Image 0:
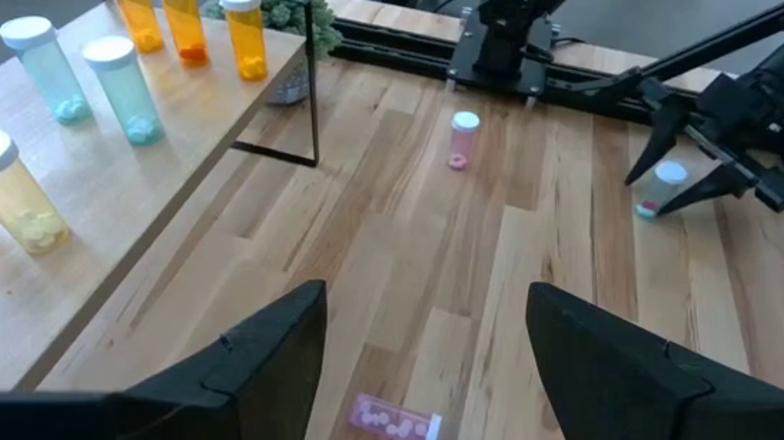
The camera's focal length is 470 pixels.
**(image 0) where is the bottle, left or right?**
Left

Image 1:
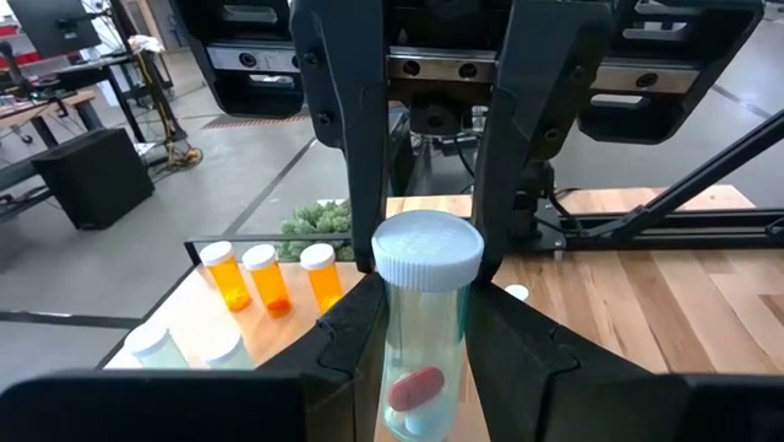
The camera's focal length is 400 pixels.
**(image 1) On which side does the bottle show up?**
Left

